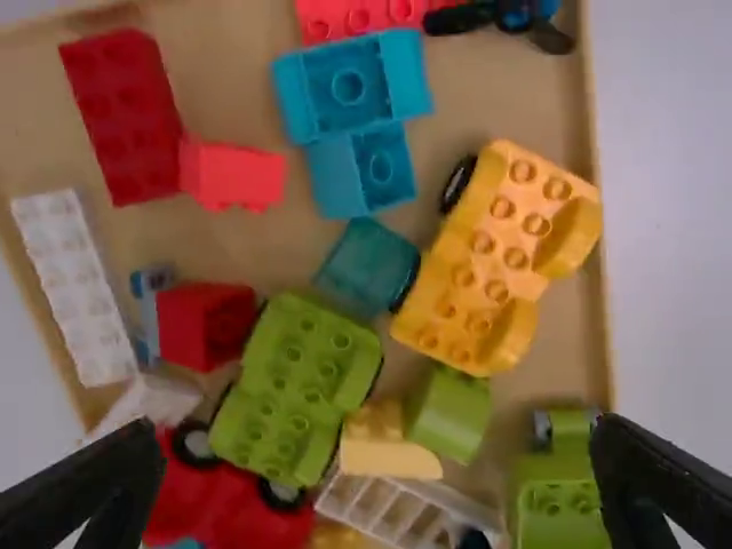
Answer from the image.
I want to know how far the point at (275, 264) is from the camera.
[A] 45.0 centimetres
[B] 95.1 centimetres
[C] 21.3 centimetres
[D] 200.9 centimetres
[C] 21.3 centimetres
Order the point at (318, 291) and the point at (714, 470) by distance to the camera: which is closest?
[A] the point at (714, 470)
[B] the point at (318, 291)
[A] the point at (714, 470)
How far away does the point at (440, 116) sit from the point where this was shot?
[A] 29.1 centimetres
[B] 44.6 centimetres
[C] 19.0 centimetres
[C] 19.0 centimetres
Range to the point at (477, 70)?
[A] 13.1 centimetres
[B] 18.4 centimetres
[B] 18.4 centimetres
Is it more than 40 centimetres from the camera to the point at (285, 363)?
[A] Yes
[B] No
[B] No
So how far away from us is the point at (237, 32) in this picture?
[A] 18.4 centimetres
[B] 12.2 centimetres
[A] 18.4 centimetres
